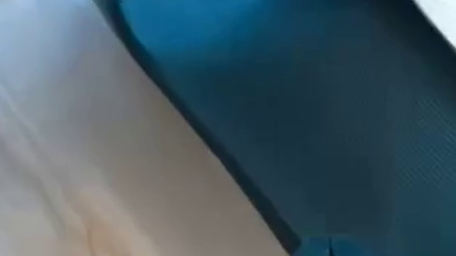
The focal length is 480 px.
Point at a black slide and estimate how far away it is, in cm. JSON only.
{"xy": [377, 151], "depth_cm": 17.1}
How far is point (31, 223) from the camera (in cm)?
18.0
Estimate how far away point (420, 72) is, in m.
0.18
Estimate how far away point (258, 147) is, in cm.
17.7
